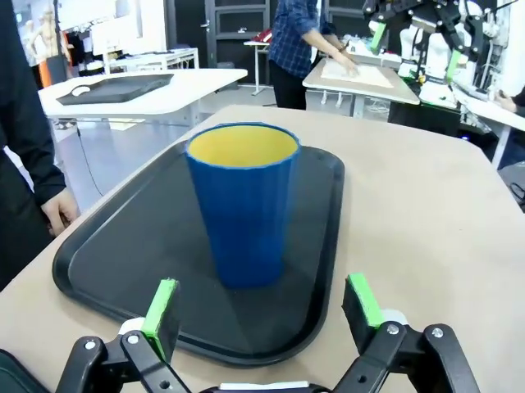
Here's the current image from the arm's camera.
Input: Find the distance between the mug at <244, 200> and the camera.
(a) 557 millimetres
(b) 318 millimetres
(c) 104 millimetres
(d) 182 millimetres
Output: d
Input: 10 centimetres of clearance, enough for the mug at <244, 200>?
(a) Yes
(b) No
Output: a
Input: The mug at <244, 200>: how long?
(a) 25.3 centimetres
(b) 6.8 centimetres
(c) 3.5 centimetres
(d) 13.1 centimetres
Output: d
